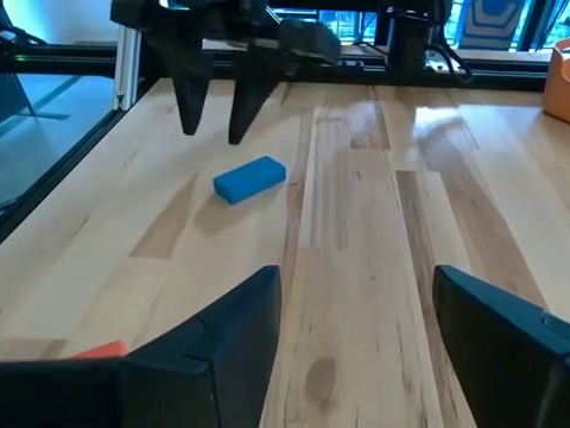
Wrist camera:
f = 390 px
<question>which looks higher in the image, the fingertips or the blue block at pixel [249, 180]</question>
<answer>the blue block at pixel [249, 180]</answer>
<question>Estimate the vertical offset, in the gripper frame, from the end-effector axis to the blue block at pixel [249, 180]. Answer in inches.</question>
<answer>1.4 in down</answer>
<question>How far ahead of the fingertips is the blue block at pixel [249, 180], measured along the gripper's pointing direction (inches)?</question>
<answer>about 9.3 in</answer>
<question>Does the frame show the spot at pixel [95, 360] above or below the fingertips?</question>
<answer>below</answer>
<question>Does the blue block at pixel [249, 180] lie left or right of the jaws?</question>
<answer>left</answer>
